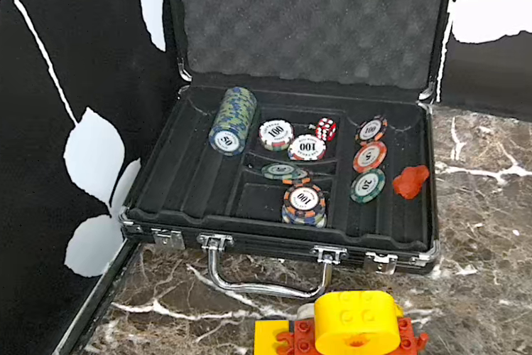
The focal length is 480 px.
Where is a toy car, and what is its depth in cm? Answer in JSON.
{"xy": [360, 335], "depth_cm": 34.2}
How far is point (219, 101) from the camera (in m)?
0.553
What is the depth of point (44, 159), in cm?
39.1
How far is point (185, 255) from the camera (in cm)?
45.7
